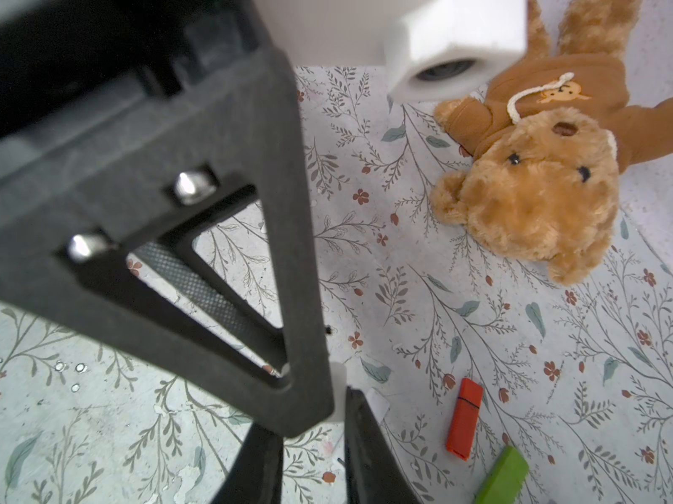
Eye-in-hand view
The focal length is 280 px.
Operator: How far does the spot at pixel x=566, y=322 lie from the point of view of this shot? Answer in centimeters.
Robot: roughly 30.8 cm
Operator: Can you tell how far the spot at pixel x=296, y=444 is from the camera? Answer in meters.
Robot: roughly 0.206 m
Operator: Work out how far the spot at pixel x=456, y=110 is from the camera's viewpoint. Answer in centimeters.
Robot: roughly 31.8 cm
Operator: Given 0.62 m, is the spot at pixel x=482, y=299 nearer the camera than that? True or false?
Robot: true
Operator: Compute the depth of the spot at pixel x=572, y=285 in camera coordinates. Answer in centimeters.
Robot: roughly 32.7 cm
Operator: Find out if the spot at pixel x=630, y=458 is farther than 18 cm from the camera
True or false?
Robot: true
